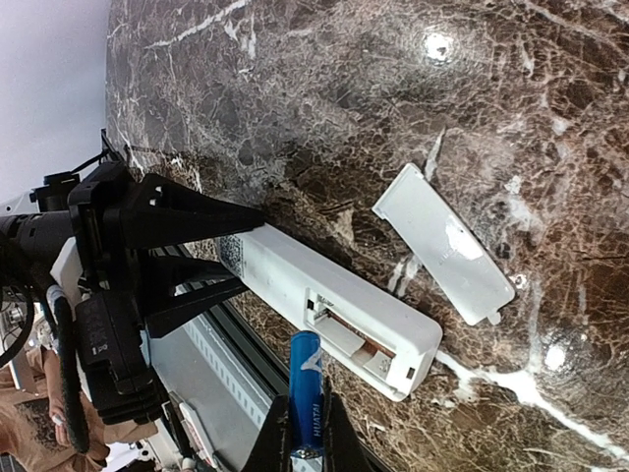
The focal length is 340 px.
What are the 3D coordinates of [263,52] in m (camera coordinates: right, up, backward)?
(-0.023, 0.101, -0.166)

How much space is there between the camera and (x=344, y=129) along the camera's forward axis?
0.140m

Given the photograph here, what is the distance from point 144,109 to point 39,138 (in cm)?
36.8

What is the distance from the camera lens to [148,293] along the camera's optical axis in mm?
184

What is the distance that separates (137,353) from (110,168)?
0.119m

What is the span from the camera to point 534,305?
9.5 cm

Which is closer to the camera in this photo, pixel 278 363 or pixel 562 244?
pixel 562 244

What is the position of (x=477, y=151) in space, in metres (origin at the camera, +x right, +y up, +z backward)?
(0.057, 0.028, -0.100)

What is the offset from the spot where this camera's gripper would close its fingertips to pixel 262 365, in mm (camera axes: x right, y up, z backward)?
(-34, -51, -162)

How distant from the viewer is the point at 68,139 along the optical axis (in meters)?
0.535

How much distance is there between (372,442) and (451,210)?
0.491 feet

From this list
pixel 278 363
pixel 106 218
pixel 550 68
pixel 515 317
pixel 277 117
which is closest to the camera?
pixel 550 68

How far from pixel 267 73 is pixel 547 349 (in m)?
0.182

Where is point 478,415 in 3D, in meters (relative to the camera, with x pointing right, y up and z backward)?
(0.075, -0.078, -0.119)

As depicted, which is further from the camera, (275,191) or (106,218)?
(275,191)

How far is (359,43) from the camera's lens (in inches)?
4.79

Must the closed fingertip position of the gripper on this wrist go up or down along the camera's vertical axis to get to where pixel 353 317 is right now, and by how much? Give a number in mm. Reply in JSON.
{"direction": "up", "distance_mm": 19}

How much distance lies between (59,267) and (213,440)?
1.570ft

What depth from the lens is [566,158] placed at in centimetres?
7.8

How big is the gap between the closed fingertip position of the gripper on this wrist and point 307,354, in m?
0.017

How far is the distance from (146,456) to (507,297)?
1051 millimetres

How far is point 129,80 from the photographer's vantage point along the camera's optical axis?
0.368 metres

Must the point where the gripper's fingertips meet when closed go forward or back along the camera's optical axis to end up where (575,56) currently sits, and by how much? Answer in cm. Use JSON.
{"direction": "back", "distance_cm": 2.8}

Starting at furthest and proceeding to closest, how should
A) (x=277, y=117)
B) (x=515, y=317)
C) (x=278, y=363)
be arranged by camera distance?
(x=278, y=363) → (x=277, y=117) → (x=515, y=317)

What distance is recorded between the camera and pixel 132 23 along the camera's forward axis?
0.330 m

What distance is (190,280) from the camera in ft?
0.710
